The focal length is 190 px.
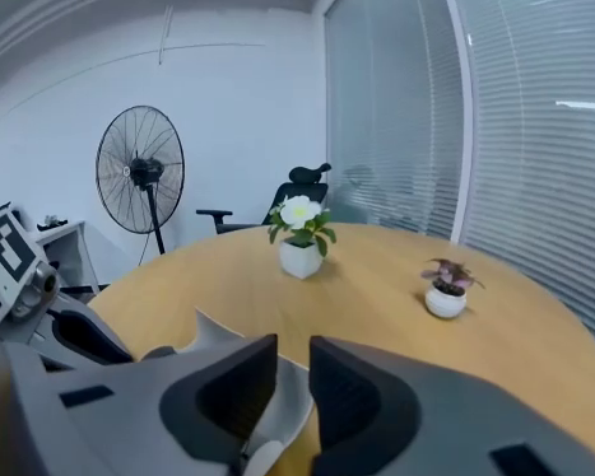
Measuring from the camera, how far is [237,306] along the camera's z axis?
28.2 cm

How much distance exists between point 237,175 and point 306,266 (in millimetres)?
1363

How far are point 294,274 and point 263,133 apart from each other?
1.431m

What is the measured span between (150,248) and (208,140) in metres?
1.059

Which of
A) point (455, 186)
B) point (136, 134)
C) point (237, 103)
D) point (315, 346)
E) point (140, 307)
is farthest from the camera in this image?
point (237, 103)

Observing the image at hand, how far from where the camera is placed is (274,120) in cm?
141.0

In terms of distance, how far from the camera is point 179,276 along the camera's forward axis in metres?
0.365

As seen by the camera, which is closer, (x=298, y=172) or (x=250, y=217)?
(x=298, y=172)

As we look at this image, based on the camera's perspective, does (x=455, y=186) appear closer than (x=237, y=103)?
Yes

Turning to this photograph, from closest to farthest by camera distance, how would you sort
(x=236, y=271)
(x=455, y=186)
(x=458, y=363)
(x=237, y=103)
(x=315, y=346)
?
(x=315, y=346), (x=458, y=363), (x=236, y=271), (x=455, y=186), (x=237, y=103)

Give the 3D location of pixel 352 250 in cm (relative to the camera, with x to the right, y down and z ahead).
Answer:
(14.9, 3.3, 50.7)

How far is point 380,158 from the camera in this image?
36.33 inches

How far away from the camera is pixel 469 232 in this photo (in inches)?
20.55

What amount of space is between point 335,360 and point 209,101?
5.961 feet

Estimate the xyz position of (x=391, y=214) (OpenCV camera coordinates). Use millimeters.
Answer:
(474, -120, 901)

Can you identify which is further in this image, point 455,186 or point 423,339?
point 455,186

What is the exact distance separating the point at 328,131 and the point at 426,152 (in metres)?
0.936

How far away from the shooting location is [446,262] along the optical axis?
23.6 centimetres

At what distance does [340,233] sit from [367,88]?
911 mm

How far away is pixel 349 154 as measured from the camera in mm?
1175

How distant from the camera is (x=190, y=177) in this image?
1408mm

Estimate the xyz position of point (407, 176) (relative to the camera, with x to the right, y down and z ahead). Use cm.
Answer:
(49.3, -28.1, 77.2)

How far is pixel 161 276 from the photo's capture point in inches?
14.22
